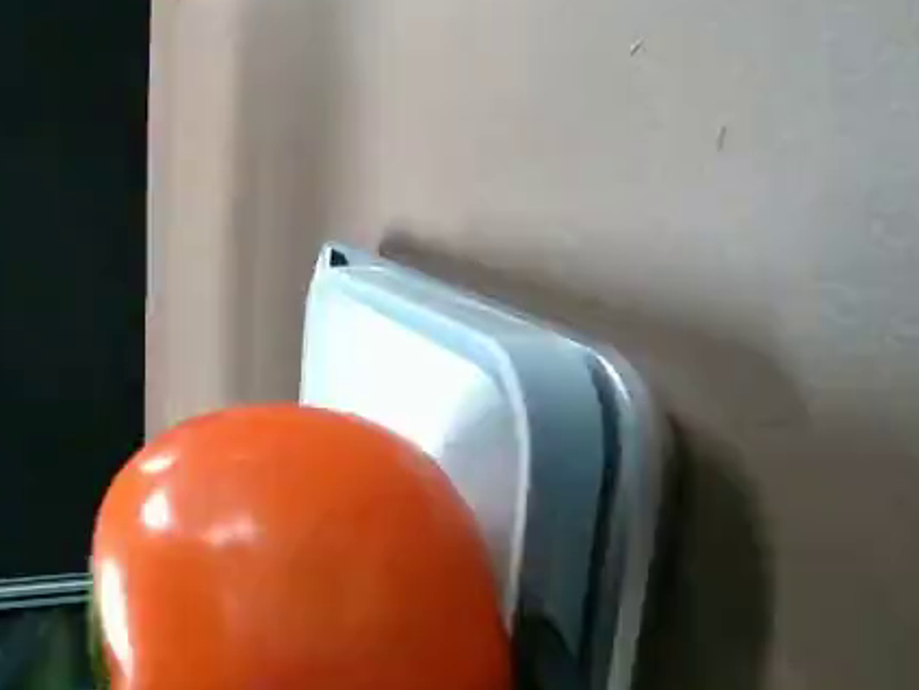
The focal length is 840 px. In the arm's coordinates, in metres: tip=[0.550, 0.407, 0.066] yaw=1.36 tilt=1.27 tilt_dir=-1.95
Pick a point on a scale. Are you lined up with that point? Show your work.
Scale: pixel (434, 387)
Spot straight below the gripper: (619, 593)
Error right in the image ≈ -0.007 m
Error up in the image ≈ 0.044 m
Image right, in the arm's axes = (cos(yaw), sin(yaw)) = (cos(1.36), sin(1.36)) = (0.209, 0.978)
Image up, in the arm's axes = (-sin(yaw), cos(yaw)) = (-0.978, 0.209)
Move = error right × image right + error up × image up = -0.007 × (0.209, 0.978) + 0.044 × (-0.978, 0.209) = (-0.044, 0.002) m
Goal = tip + move = (0.550, 0.407) + (-0.044, 0.002) = (0.506, 0.409) m
Length of the move = √((-0.044)² + 0.002²) = 0.044 m
Lined up (within 0.02 m)? 0.044 ≥ 0.02, so no
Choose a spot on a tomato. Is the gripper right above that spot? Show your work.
Tomato: pixel (302, 645)
Spot straight below the gripper: (619, 593)
Error right in the image ≈ 0.041 m (measured in the arm's xy plane; from this camera angle, the point appears left of the landing spot)
Error up in the image ≈ 0.010 m (measured in the arm's xy plane; from this camera angle, the point appears below the landing spot)
Image right, in the arm's axes = (cos(yaw), sin(yaw)) = (cos(1.36), sin(1.36)) = (0.209, 0.978)
Image up, in the arm's axes = (-sin(yaw), cos(yaw)) = (-0.978, 0.209)
Move = error right × image right + error up × image up = 0.041 × (0.209, 0.978) + 0.010 × (-0.978, 0.209) = (-0.001, 0.042) m
Goal = tip + move = (0.550, 0.407) + (-0.001, 0.042) = (0.549, 0.449) m
Length of the move = √((-0.001)² + 0.042²) = 0.042 m
Lined up (within 0.02 m)? 0.042 ≥ 0.02, so no
